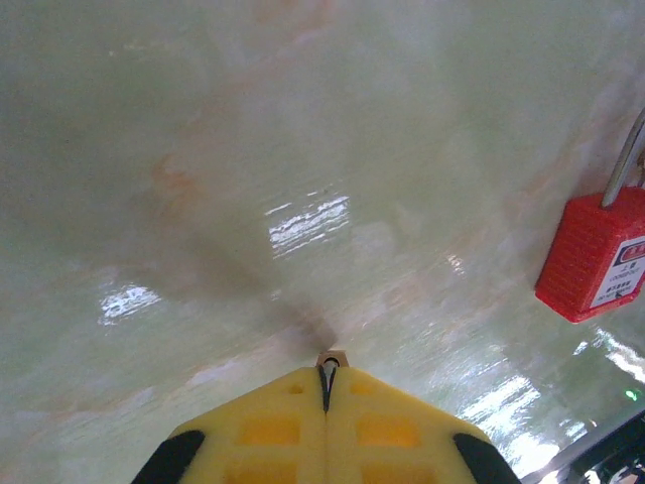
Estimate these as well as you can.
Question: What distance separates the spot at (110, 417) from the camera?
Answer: 10.6 cm

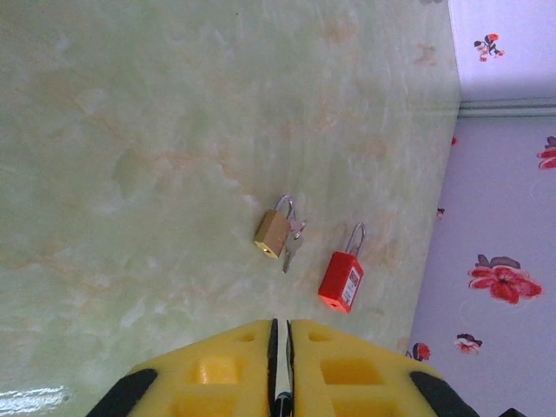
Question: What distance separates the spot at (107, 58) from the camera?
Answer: 13.1 cm

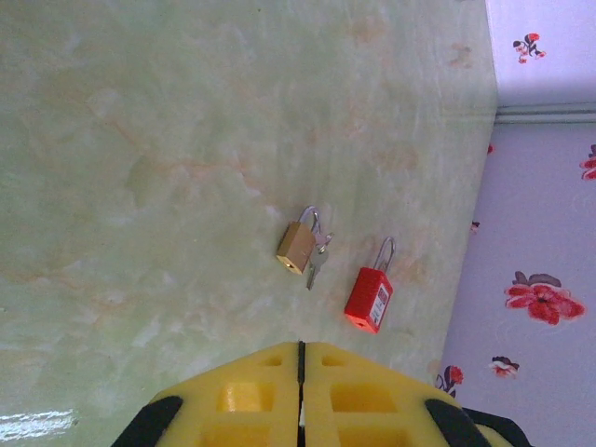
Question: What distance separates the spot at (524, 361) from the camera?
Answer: 63.6 cm

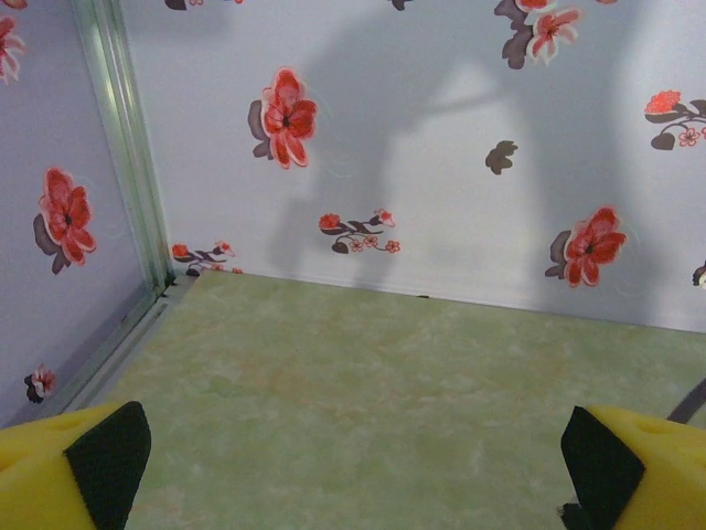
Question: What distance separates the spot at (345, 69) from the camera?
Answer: 49.5 cm

